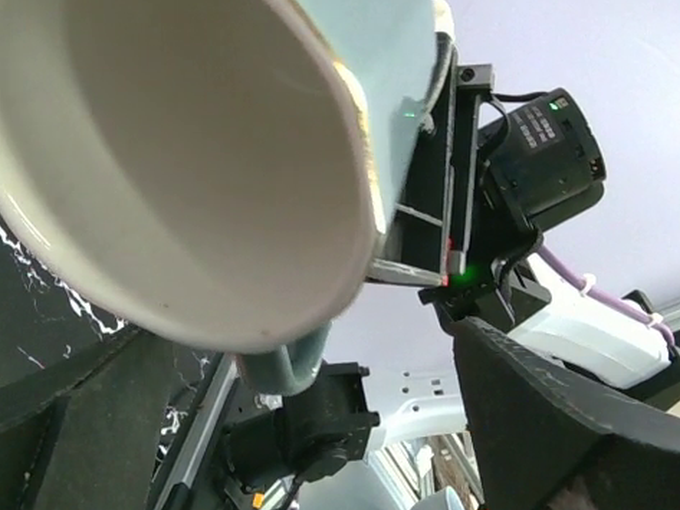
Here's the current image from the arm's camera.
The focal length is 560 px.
Prompt: Which one is more distant from the lens: the point at (590, 168) or the point at (440, 334)?
(A) the point at (590, 168)
(B) the point at (440, 334)
Response: (B)

Prompt: Which one is more distant from the lens: the point at (662, 92) or the point at (256, 272)?
(A) the point at (256, 272)
(B) the point at (662, 92)
Response: (B)

Prompt: Which one is more distant from the lens: the point at (610, 454) or the point at (673, 240)?
(A) the point at (610, 454)
(B) the point at (673, 240)
Response: (B)

Prompt: Camera-to-point at (664, 358) range?
(A) 455 mm
(B) 216 mm
(C) 958 mm
Response: (A)

